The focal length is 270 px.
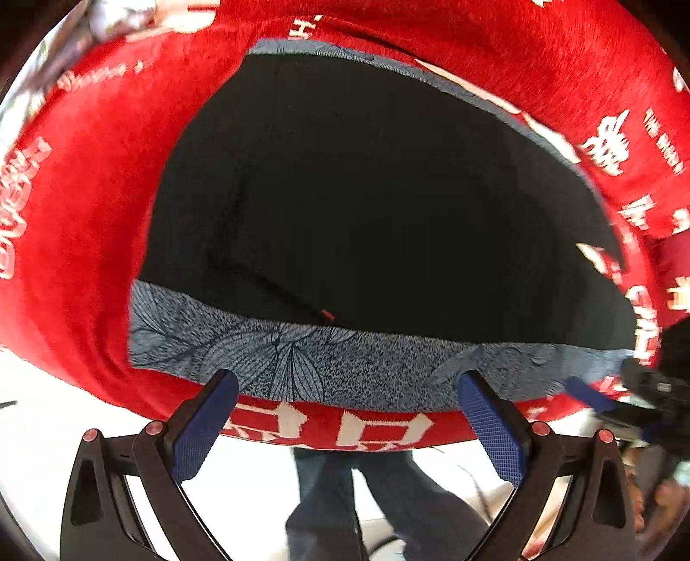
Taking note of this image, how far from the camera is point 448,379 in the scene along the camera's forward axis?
190 mm

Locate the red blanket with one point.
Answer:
(86, 224)

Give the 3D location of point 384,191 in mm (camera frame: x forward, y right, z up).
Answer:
(183, 27, 74)

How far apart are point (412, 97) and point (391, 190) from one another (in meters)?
0.13

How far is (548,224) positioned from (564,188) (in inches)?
4.36

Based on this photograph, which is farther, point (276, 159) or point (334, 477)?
point (334, 477)

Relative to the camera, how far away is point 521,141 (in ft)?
0.82

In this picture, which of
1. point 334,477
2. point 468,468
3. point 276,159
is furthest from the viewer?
point 468,468

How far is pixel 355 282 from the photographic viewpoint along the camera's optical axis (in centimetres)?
17.2

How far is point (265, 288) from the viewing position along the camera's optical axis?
0.525 feet

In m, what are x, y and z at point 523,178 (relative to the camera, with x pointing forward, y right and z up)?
(0.235, 0.202, 0.132)

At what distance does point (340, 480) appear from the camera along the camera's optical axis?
0.43 metres

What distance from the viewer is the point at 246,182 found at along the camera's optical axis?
6.27 inches

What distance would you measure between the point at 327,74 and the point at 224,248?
20.2 centimetres

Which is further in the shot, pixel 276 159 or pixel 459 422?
pixel 459 422

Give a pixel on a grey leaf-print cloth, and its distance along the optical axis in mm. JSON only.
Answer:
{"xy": [302, 366], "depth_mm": 167}

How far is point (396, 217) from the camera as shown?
0.18m

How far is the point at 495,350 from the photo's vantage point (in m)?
0.20

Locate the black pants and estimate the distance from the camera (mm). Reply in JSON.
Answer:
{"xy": [366, 207], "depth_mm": 178}

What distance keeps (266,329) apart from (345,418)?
0.329 ft
